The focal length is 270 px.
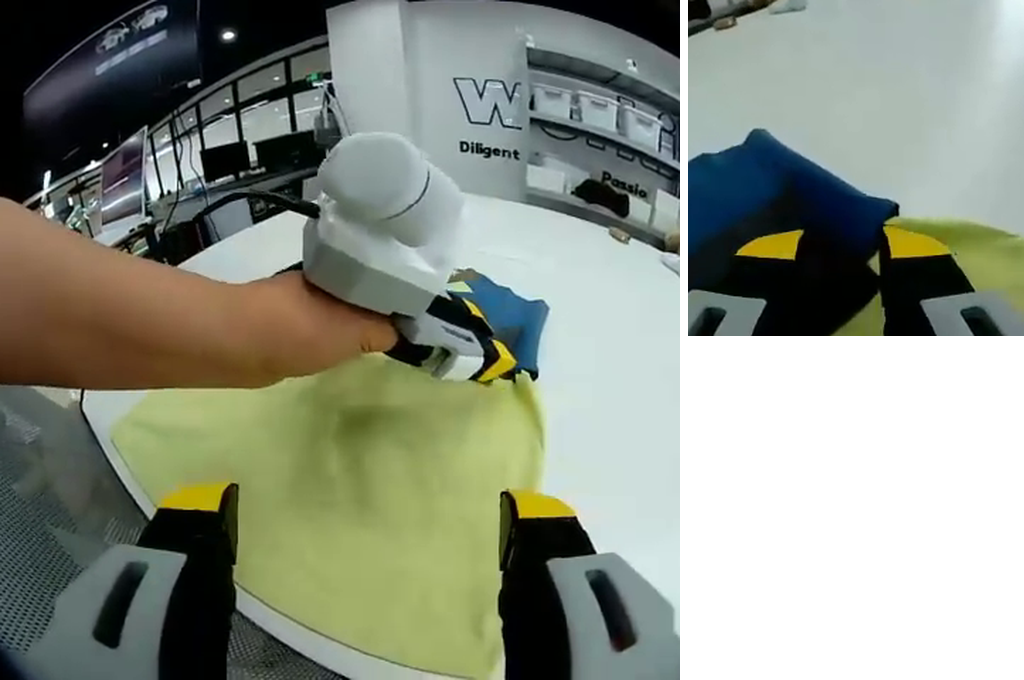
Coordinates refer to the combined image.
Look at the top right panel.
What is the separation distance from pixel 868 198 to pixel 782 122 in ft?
0.467

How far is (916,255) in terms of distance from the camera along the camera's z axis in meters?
0.090

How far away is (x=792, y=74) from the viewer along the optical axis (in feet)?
1.131

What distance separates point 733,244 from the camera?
14.8 centimetres

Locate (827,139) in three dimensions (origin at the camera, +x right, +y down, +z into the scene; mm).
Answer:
(-25, -24, 231)

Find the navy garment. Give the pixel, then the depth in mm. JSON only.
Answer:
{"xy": [688, 226], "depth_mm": 159}

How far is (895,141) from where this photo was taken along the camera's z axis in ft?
0.721

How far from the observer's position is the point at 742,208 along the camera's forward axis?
0.169 m

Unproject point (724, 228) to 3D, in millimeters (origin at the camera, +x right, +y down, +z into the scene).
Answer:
(-82, 42, 157)

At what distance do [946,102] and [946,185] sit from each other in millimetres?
112

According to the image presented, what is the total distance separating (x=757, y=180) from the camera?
0.611ft

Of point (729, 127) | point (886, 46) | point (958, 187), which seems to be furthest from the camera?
point (886, 46)

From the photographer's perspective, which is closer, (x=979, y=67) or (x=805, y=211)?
(x=805, y=211)

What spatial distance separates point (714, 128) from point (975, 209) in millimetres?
258

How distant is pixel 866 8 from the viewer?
66.2 cm

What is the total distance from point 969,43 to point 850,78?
0.726ft

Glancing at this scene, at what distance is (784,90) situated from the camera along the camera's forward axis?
0.313 metres
